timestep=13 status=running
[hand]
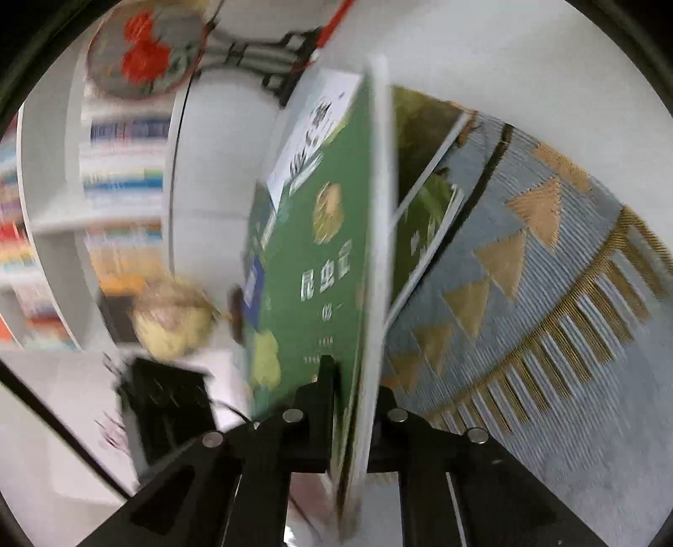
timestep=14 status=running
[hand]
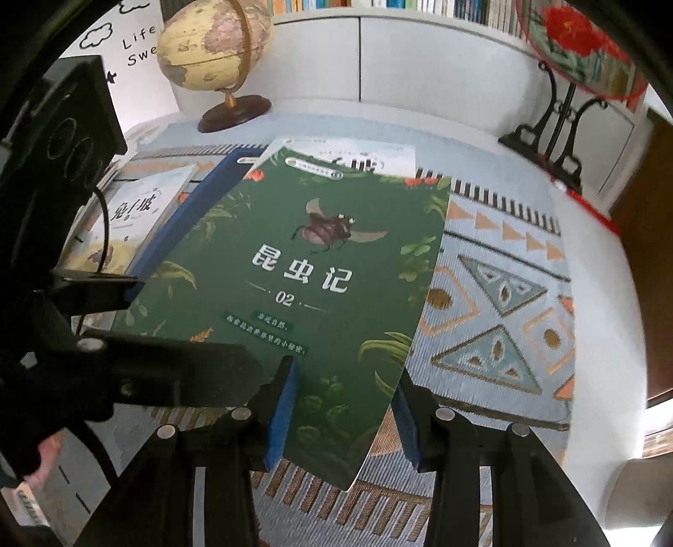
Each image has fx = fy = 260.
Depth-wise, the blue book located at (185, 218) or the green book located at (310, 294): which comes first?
the green book

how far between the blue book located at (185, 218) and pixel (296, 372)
19.3 cm

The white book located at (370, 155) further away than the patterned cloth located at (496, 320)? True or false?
true

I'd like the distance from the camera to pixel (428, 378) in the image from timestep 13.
12.5 cm

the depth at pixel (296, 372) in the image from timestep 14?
11.7 cm

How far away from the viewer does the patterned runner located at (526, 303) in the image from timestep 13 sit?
8.2 cm

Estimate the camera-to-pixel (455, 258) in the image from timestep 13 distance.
11.1 cm

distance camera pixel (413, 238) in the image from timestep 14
17.0 cm

